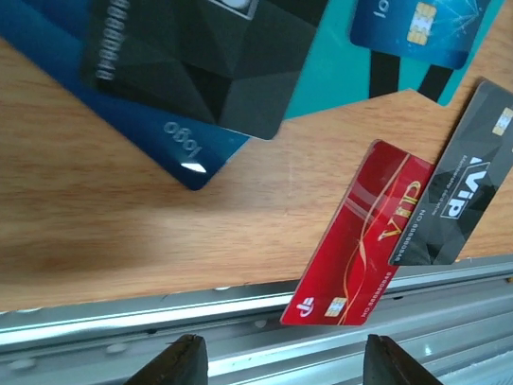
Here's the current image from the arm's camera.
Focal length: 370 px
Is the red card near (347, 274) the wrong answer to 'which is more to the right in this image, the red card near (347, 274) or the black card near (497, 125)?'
Yes
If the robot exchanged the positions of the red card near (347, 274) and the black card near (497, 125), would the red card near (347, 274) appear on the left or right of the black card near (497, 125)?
Right
